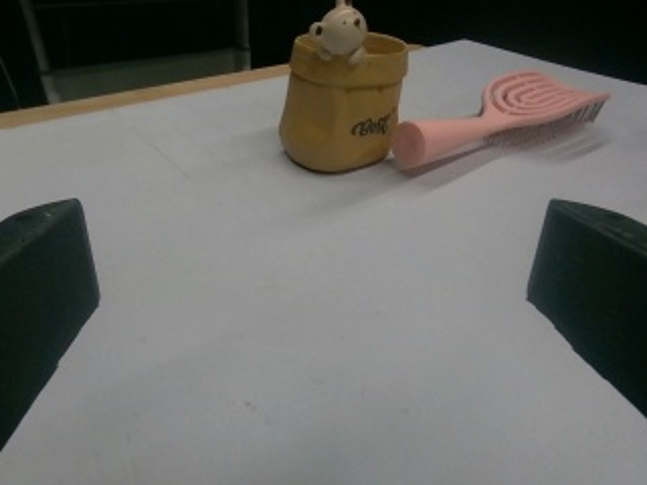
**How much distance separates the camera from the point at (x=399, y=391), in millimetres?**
170 mm from the camera.

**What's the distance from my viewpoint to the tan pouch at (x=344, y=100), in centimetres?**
The camera is 27.5 cm from the tan pouch at (x=344, y=100).

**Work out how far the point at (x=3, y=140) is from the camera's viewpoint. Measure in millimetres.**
The depth is 316 mm.

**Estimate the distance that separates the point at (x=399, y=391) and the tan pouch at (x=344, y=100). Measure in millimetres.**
Roughly 181 mm.

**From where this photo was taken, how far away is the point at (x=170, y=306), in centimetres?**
Somewhere near 19.5 cm.

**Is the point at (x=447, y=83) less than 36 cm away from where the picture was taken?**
No.

